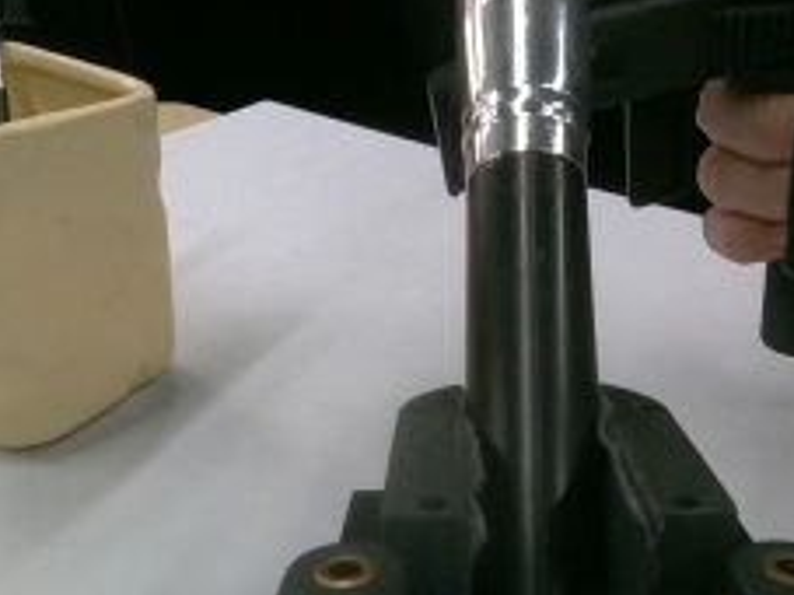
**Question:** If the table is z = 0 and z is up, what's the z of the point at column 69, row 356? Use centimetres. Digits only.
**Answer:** 3.6

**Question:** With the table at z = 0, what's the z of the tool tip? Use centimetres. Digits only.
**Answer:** 11.2

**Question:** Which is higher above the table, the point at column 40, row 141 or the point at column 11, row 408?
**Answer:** point at column 40, row 141

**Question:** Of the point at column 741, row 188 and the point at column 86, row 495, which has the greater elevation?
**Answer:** point at column 741, row 188

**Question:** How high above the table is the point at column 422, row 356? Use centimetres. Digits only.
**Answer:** 0.0

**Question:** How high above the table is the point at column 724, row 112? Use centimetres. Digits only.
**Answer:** 14.1

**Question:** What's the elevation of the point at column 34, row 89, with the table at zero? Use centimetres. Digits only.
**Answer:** 9.7

